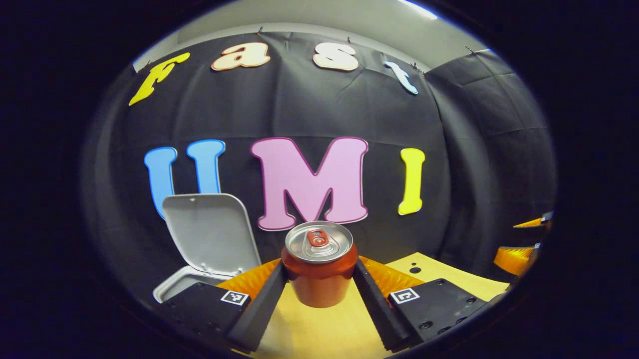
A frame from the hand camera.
1. How far does the camera sit from point (x=323, y=248)? Measure in inches.
The camera is 4.1 in from point (x=323, y=248).
2. Depth reading at point (x=298, y=69)? Measure in inches.
16.5 in or so.
3. Camera-wise, point (x=449, y=235) or point (x=370, y=223), which is closer?
Point (x=370, y=223), it seems.
4. Tell me the distance between the camera and point (x=233, y=239). Measure in inches.
The camera is 9.0 in from point (x=233, y=239).
